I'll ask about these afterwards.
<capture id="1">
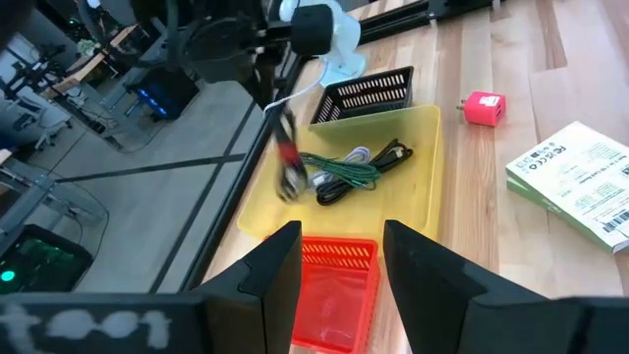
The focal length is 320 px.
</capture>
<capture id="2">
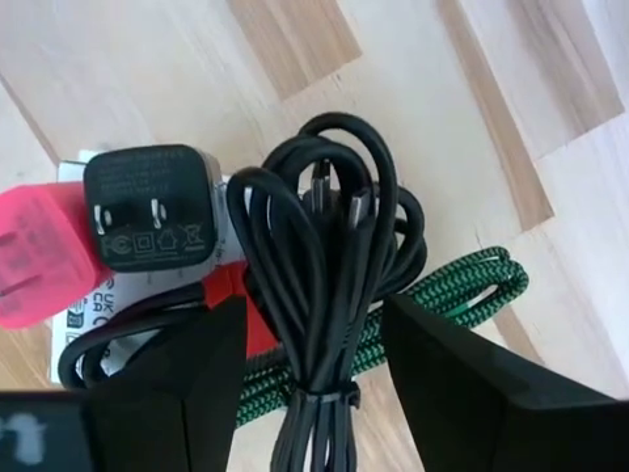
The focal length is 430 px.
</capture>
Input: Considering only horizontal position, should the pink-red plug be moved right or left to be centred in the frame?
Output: Right
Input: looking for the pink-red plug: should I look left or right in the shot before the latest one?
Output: Right
